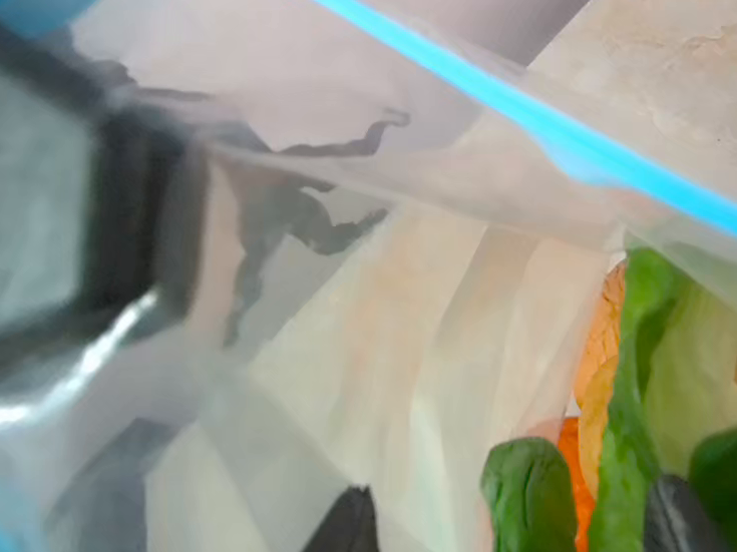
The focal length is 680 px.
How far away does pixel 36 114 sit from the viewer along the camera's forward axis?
5.7 cm

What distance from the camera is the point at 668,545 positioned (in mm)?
84

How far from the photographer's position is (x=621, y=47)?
44.8cm

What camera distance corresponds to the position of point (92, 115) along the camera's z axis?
5.6 cm

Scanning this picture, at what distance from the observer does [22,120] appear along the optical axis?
5.8cm

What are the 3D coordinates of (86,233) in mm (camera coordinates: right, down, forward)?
(-20, -4, 56)

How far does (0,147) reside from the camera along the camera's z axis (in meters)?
0.06

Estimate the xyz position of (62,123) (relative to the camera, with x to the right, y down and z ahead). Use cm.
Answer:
(-2.3, -1.1, 5.6)

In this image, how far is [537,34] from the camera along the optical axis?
57.9 cm

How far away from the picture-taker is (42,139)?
0.187ft

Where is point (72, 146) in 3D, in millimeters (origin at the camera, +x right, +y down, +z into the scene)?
(-22, -10, 56)

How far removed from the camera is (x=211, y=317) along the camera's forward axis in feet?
0.21
